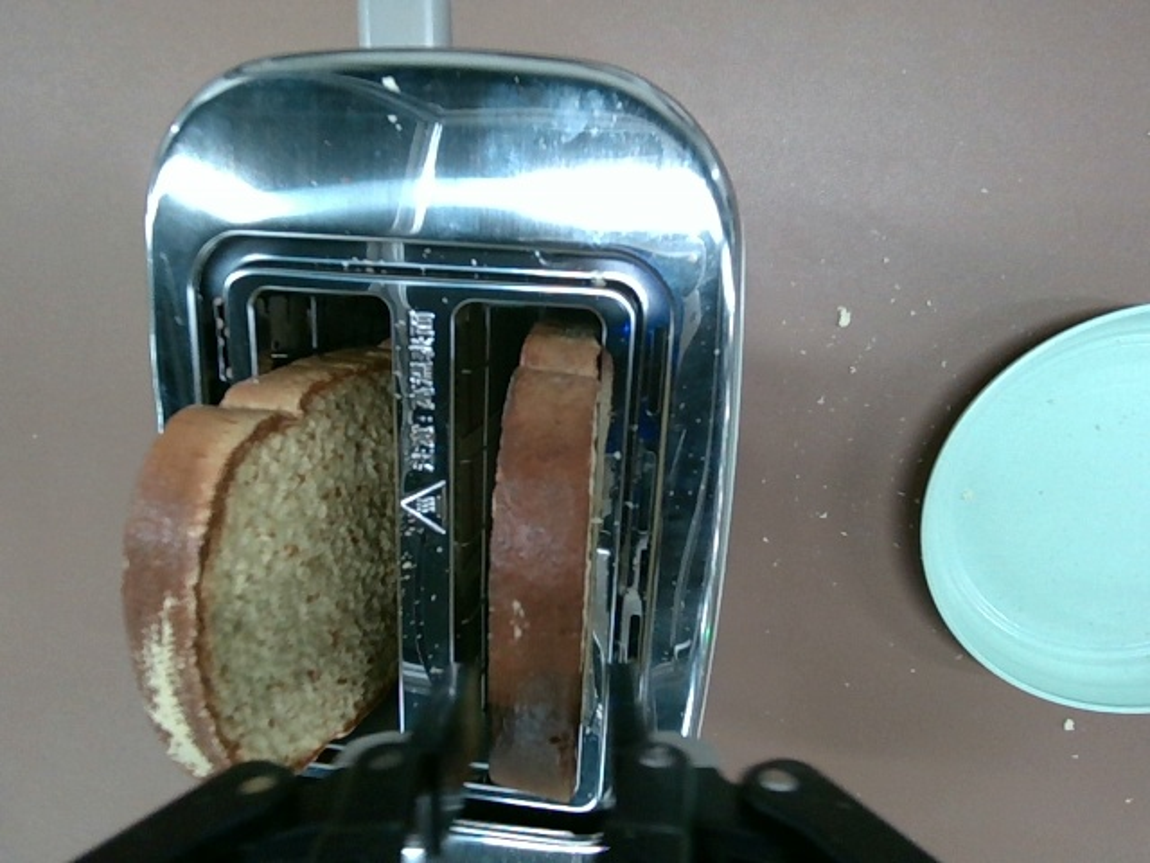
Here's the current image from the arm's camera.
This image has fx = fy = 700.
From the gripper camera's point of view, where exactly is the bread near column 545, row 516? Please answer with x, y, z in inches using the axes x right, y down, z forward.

(-0.3, 0.6, 5.2)

